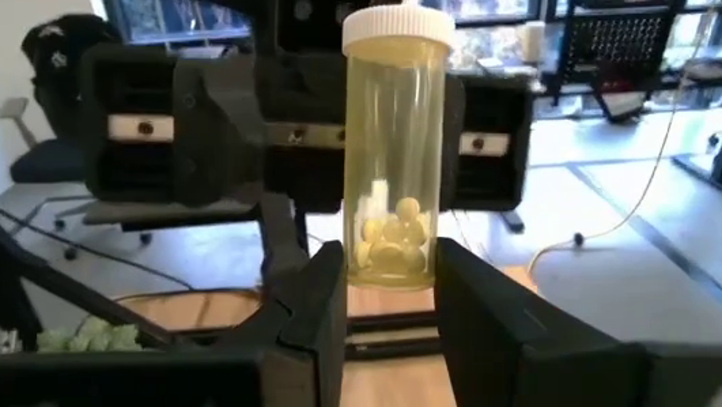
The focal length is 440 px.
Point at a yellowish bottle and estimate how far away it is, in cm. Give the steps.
Position in the image: (397, 40)
Endpoints: (398, 4), (398, 289)
Apparent span = 289 - 4 = 285 px
Real span ≈ 6.5 cm
Distance = focal length · real span / apparent span = 440 · 6.5 / 285 = 10.0 cm
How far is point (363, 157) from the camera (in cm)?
10.7
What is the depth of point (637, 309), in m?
1.87
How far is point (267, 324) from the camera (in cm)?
6.5
